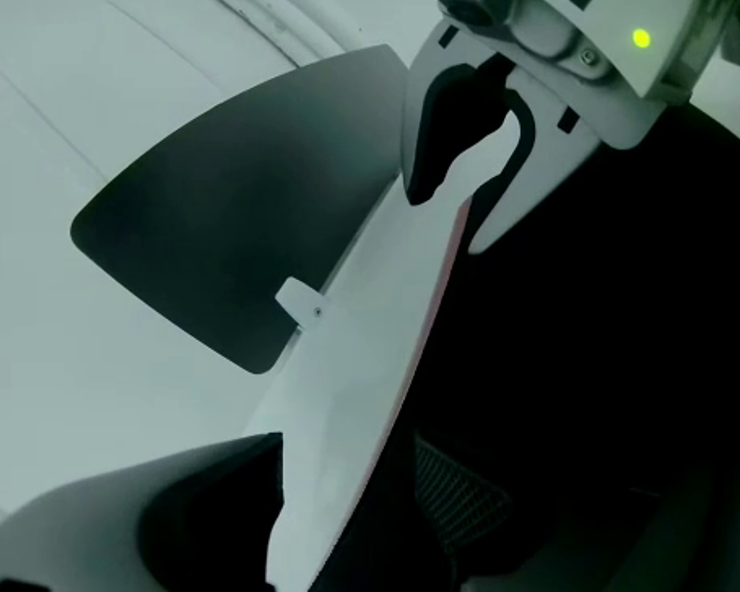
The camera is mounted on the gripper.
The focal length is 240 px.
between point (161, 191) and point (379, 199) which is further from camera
point (379, 199)
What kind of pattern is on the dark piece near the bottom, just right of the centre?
A criss-cross grid
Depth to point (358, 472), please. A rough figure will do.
124 millimetres
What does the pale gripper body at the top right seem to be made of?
It seems to be made of hard plastic or painted metal.
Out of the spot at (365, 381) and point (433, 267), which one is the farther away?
point (433, 267)
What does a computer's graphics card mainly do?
It processes and produces the images shown on the screen.
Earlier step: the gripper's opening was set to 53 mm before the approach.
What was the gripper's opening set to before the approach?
It was set to 53 mm.
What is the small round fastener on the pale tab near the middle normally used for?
Holding parts together
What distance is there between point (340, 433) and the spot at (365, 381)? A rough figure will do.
41 millimetres
